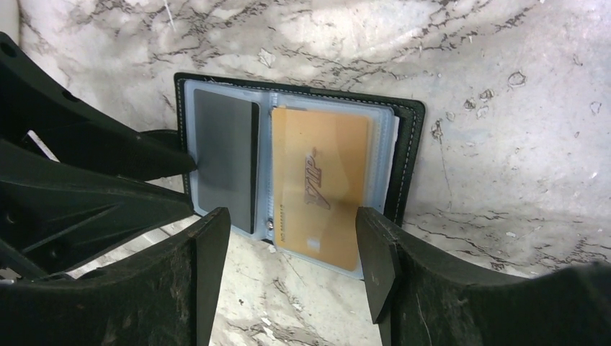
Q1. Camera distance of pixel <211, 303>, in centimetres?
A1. 11.8

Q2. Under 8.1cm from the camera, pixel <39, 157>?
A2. No.

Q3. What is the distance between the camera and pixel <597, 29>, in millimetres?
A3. 110

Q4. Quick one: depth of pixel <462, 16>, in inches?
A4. 5.0

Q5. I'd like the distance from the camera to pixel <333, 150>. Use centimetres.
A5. 15.7

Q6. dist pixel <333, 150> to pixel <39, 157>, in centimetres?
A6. 13.7

